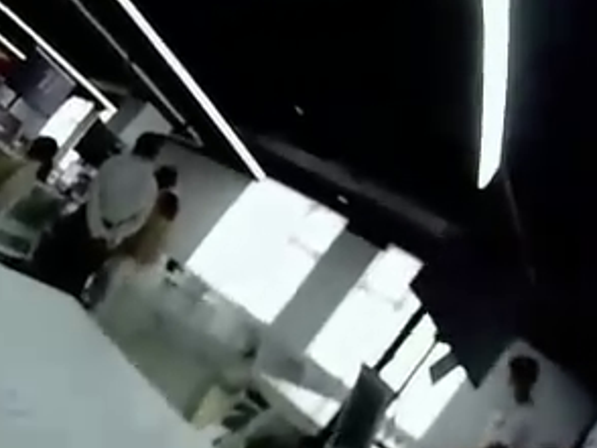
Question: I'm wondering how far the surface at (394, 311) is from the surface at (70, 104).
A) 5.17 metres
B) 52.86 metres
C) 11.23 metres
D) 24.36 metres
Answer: A

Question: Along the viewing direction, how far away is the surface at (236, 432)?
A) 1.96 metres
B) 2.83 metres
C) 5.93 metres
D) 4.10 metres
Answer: A

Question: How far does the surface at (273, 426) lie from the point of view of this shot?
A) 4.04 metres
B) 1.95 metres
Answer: B

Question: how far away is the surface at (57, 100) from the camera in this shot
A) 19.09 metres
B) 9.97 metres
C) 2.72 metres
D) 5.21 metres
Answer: C

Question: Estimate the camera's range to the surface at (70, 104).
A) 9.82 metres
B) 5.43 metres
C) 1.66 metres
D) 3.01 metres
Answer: B

